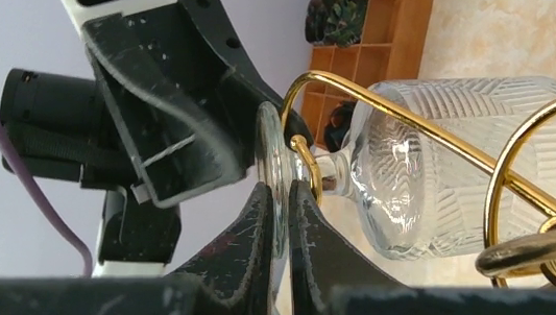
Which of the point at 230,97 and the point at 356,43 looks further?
the point at 356,43

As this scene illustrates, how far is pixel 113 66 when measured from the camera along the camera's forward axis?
20.9cm

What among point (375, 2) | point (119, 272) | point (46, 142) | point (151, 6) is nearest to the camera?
point (151, 6)

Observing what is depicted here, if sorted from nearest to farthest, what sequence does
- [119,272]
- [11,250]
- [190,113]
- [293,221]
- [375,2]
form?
[293,221]
[190,113]
[119,272]
[375,2]
[11,250]

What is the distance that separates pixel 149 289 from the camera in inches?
1.35

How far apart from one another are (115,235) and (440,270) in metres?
0.378

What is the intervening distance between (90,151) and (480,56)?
17.31 inches

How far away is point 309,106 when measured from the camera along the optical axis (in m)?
0.824

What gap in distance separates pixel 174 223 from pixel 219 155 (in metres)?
0.186

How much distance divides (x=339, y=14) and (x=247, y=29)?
176 millimetres

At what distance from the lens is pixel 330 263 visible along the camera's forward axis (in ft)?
0.269

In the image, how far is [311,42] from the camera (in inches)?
30.97

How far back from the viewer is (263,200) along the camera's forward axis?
119 mm

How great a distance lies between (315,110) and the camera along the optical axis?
800 millimetres

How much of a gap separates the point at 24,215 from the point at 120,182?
0.577 meters

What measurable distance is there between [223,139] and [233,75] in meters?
0.042

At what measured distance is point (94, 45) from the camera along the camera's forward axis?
0.216 meters

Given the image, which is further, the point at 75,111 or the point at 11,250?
the point at 11,250

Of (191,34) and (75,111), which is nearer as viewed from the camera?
(191,34)

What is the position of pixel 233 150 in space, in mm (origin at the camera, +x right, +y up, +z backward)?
(-17, 3, -179)

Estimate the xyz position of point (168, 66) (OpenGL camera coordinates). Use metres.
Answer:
(-0.054, 0.045, -0.222)

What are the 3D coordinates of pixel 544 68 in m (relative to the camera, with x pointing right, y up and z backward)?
(0.270, 0.090, -0.438)

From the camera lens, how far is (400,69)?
608mm
